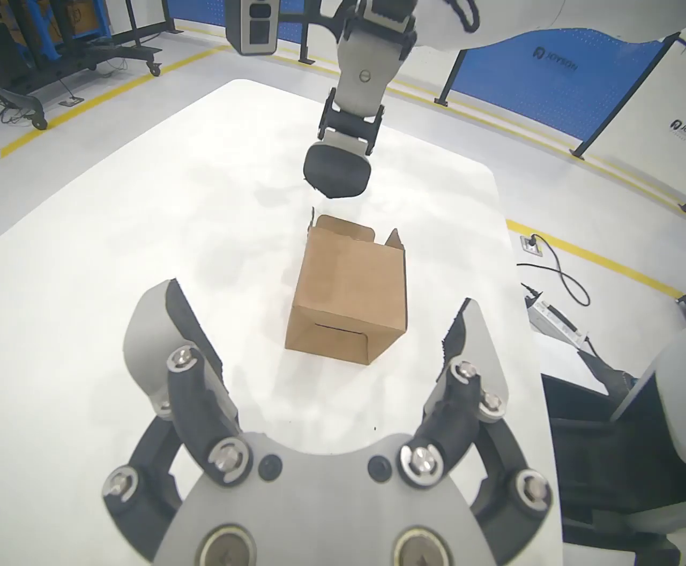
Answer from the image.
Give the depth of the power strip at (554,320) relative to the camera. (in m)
1.037 m

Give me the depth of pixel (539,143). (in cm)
239.5 cm

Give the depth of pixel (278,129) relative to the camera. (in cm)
44.9 cm

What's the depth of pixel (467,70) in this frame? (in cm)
224.2 cm

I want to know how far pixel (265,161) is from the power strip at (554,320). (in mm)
1279 mm

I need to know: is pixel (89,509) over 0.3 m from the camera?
Nope

